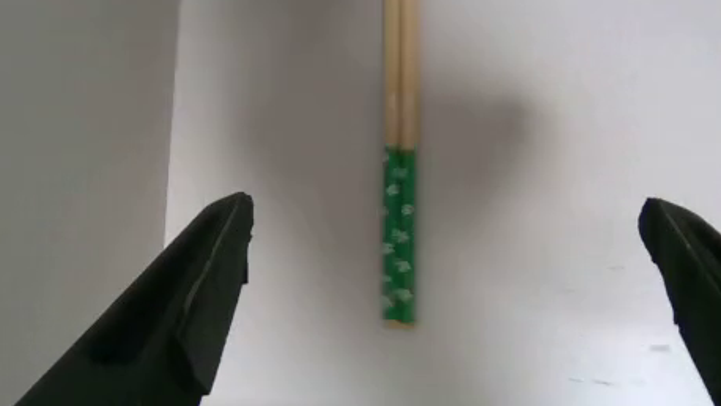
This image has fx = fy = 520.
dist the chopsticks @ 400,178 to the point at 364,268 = 4.3 cm
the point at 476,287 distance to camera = 22.7 cm
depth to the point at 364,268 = 23.1 cm
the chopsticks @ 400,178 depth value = 22.4 cm
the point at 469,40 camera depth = 22.5 cm
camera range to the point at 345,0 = 23.0 cm
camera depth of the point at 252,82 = 23.2 cm
